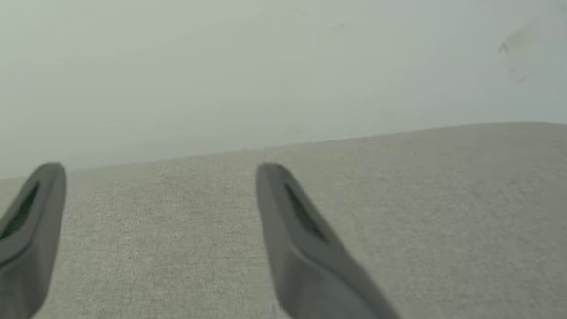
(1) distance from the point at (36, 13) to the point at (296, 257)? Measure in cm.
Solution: The distance is about 60.7 cm.
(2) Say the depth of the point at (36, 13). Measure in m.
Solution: Looks like 0.557 m.
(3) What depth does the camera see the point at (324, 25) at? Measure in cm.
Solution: The point at (324, 25) sits about 62.5 cm away.
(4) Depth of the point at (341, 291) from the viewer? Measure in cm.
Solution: The camera is 7.8 cm from the point at (341, 291).
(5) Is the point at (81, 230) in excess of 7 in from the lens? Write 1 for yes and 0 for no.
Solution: 1
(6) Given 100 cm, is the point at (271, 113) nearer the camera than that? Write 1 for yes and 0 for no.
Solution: 1
